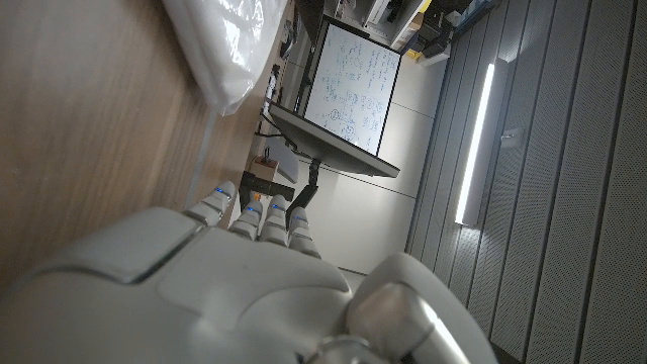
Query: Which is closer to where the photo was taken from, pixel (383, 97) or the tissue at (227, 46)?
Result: the tissue at (227, 46)
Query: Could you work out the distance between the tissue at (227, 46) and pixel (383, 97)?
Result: 2.19 metres
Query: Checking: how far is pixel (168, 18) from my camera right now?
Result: 0.14 metres
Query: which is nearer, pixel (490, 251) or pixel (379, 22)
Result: pixel (490, 251)
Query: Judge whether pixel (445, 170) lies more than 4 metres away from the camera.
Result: no
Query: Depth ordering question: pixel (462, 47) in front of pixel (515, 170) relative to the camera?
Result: no
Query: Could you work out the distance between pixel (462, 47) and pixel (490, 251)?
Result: 1.98 metres
